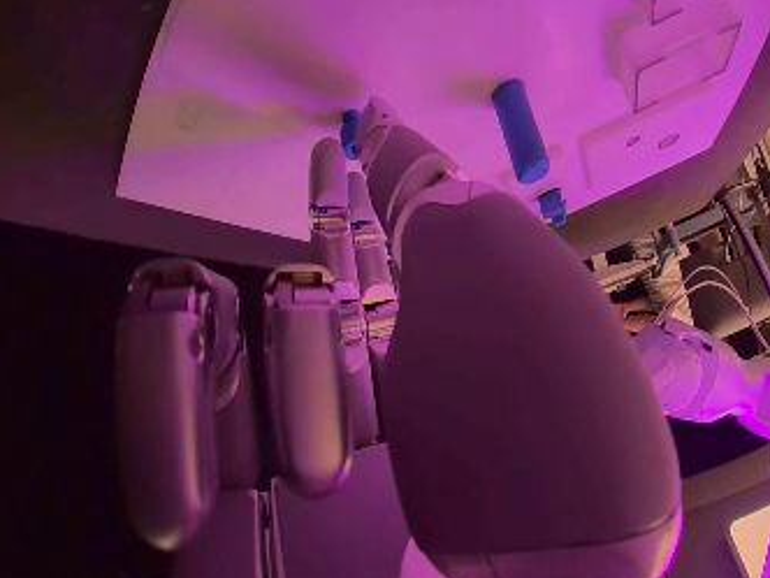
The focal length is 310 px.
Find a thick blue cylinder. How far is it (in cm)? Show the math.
Location: (518, 121)
Endpoints: (504, 82), (536, 179)
Size in pixels = √((536 - 504)² + (179 - 82)²) = 102 px
Physical size ≈ 4.2 cm
Depth = focal length × physical size / size in pixels = 310 × 4.2 / 102 = 12.8 cm
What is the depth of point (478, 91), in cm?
15.4
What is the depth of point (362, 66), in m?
0.124
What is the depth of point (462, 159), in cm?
20.5
